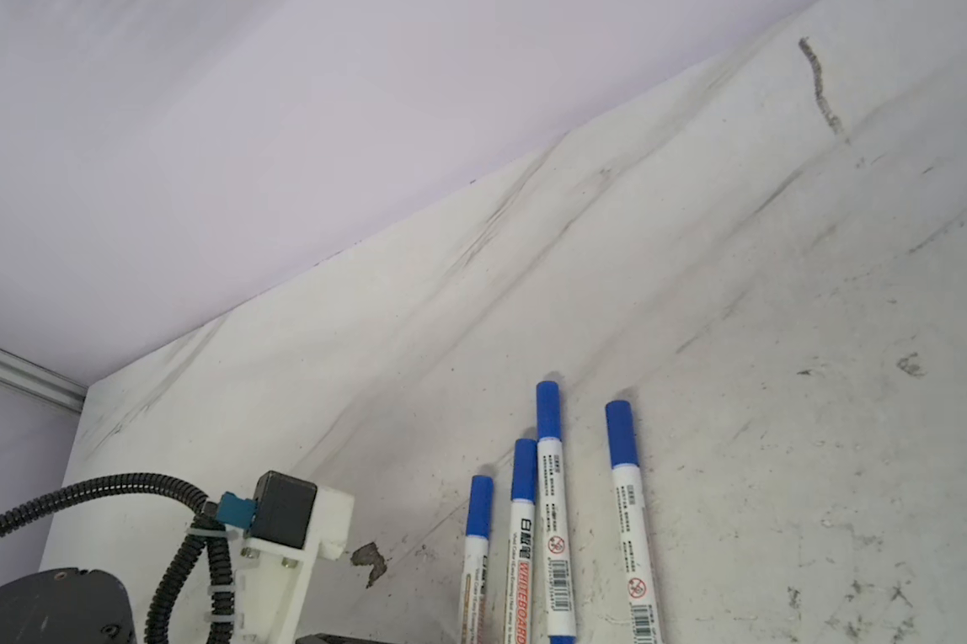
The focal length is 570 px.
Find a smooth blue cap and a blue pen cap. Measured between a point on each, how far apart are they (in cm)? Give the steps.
Smooth blue cap: at (619, 413), depth ≈ 30.4 cm
Blue pen cap: at (478, 518), depth ≈ 33.6 cm
Gap in the image plane ≈ 9.2 cm
Depth gap = 33.6 - 30.4 = 3.2 cm
Total distance = sqrt(gap in the image plane^2 + depth gap^2) = sqrt(9.2^2 + 3.2^2) = 9.7 cm
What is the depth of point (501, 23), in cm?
35.3
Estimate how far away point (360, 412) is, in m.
0.439
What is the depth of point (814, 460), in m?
0.253
